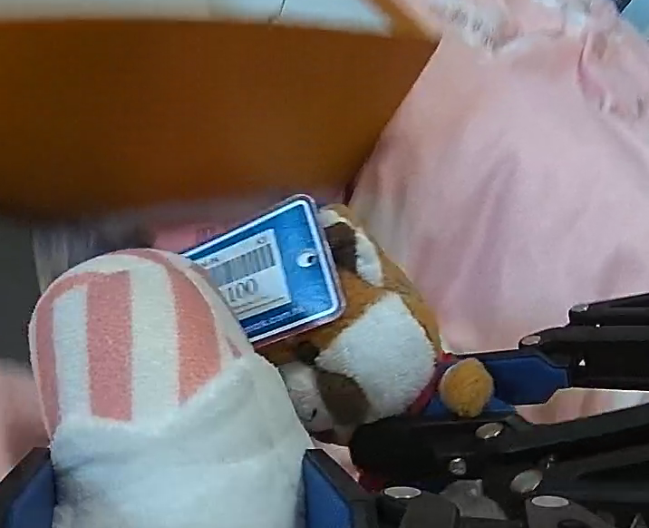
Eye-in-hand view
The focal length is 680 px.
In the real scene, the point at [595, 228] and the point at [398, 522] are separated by 31 cm, point to point.
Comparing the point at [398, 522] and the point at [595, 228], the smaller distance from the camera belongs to the point at [398, 522].
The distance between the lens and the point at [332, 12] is 42 cm.
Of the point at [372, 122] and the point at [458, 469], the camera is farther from the point at [372, 122].
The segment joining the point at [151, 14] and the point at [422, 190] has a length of 20 cm.
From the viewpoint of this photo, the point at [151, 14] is 25 cm away.
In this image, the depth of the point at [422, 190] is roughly 40 cm.
